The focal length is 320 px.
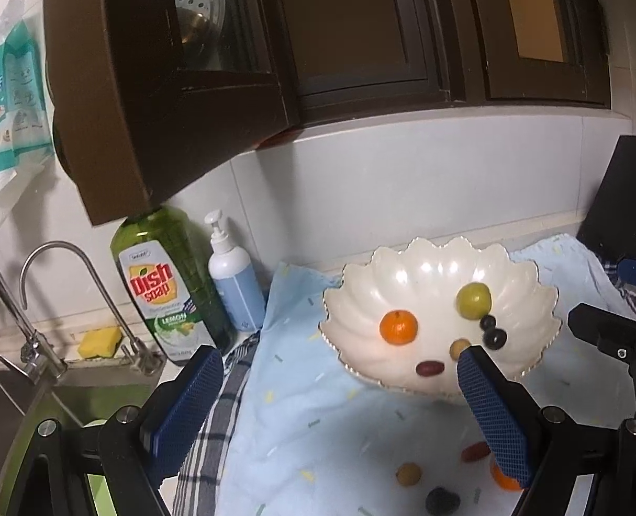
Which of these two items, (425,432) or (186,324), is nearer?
(425,432)

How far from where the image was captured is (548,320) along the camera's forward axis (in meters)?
0.279

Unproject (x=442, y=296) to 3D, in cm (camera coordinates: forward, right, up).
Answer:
(43.0, 17.6, -5.4)

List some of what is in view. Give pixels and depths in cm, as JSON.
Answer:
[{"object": "tan fruit", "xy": [407, 474], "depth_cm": 22.2}]

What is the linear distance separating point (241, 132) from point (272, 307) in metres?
0.274

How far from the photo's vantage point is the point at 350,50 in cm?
47.5

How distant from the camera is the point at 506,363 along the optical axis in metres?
0.296

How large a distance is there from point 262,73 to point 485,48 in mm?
373

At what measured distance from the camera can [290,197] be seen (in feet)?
1.442

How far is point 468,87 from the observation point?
0.430 meters

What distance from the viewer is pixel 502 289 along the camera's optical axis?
379 mm

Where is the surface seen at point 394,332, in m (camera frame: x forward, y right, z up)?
(0.362, 0.090, -0.088)

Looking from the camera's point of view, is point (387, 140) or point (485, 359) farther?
point (387, 140)

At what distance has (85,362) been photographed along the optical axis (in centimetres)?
48.5

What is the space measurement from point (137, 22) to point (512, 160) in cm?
50.6

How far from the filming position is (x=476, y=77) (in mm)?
419

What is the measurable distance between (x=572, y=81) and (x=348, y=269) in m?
0.579
